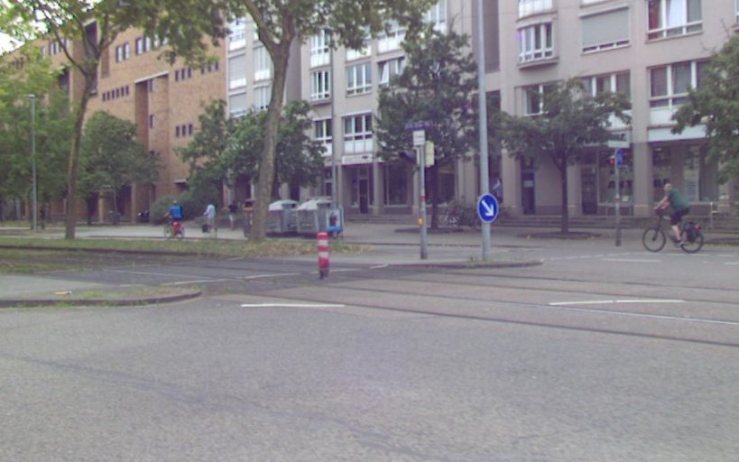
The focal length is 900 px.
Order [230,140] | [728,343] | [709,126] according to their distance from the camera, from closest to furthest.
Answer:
1. [728,343]
2. [709,126]
3. [230,140]

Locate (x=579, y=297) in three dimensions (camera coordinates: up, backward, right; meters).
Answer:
(-0.97, -13.49, 3.16)

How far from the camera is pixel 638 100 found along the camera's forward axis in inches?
1416

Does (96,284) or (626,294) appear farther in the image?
(96,284)

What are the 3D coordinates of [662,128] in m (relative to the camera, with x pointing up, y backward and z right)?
(3.98, -35.32, 11.70)

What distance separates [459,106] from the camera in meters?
38.0

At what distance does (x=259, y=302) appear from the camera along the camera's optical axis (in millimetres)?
13645

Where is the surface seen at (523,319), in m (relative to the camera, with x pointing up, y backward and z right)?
(-1.04, -10.94, 1.88)

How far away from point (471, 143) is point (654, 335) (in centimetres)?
2919

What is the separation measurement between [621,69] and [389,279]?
22.9 metres

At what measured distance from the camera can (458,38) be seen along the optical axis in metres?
44.6

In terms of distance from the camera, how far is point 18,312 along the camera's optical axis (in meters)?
13.2

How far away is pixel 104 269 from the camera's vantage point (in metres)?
22.8

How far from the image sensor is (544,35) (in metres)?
39.8

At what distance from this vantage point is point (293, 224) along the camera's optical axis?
40304mm

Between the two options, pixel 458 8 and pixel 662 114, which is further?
pixel 458 8

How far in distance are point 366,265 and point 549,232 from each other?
1922cm

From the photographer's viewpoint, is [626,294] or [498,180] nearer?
[626,294]

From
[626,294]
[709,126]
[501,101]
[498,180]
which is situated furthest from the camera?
[498,180]

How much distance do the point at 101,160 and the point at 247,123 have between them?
17256 millimetres

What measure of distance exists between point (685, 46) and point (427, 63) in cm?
1061

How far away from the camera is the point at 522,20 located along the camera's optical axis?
1602 inches

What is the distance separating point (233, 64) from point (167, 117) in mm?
13394
